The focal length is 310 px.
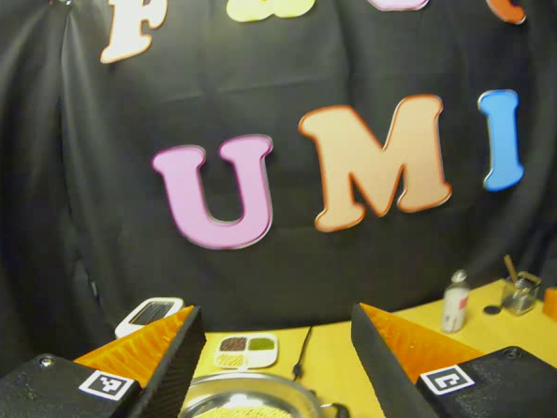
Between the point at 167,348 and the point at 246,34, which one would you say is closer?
the point at 167,348

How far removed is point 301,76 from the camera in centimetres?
63.0

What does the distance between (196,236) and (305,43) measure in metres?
0.62

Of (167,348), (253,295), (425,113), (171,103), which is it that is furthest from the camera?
(253,295)

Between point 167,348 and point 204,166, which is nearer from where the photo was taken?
point 167,348

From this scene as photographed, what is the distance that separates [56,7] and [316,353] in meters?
1.51

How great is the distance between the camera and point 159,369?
0.286ft

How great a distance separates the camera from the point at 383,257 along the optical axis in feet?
2.41

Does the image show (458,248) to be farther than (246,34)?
Yes

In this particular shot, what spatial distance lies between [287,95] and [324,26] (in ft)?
0.74

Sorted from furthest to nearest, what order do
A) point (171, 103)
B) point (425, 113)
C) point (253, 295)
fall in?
point (253, 295), point (171, 103), point (425, 113)

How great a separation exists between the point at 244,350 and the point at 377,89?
31.68 inches

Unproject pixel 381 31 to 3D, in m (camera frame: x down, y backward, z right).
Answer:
(-0.480, -0.575, 0.257)

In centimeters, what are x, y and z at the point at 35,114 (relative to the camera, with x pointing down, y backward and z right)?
(-29.6, -64.3, -74.7)

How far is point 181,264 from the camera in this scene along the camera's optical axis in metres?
0.79

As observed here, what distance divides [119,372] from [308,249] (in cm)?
67.5

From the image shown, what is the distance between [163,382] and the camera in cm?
8.3

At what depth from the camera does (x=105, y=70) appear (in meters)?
0.69

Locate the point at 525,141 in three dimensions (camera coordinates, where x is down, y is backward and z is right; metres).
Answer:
(-0.187, -0.605, 0.698)

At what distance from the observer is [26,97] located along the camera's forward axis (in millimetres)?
602

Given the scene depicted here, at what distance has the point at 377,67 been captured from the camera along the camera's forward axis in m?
0.60

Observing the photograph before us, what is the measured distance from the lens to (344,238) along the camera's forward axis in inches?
28.52

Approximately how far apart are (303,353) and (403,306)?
330mm
